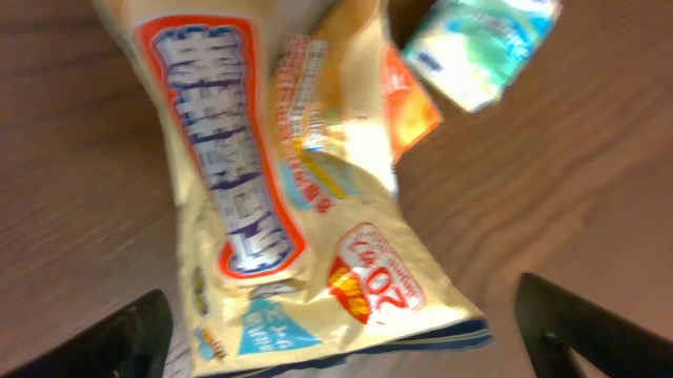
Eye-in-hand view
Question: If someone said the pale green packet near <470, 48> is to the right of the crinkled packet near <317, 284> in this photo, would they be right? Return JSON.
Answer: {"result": "yes"}

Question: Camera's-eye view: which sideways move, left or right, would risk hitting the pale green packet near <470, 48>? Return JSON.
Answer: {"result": "right"}

